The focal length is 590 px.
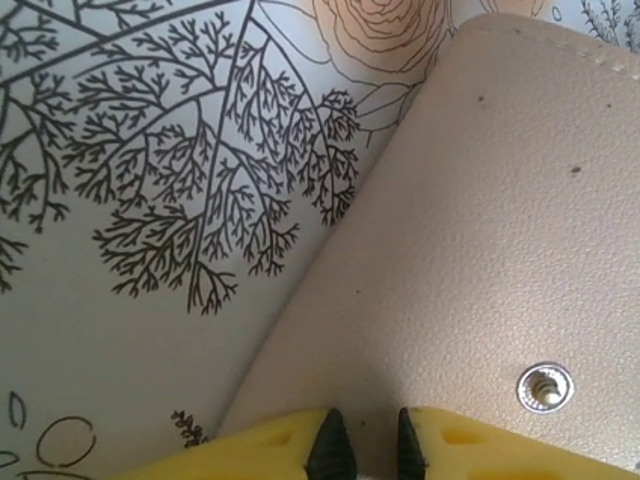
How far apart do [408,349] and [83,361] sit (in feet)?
0.152

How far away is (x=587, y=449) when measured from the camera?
9.1 cm

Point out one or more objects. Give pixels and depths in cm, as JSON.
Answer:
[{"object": "card holder", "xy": [547, 216], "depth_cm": 8.7}]

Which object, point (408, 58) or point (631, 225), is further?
point (408, 58)

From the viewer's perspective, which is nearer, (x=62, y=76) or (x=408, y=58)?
(x=62, y=76)

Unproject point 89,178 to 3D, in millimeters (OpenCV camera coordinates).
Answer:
(-29, -8, 77)

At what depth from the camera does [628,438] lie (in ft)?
0.296

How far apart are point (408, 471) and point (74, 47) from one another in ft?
0.230

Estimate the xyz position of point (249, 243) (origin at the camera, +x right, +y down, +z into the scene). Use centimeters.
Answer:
(-1.1, 0.1, 9.4)

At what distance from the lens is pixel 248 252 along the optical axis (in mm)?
94

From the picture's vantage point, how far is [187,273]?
8.8 cm

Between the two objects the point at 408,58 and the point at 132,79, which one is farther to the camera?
the point at 408,58

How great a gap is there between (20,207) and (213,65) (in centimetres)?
3.2

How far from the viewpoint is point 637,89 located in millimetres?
85

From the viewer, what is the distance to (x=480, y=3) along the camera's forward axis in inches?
4.70

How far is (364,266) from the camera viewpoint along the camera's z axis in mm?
92

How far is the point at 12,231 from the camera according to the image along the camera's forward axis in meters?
0.072
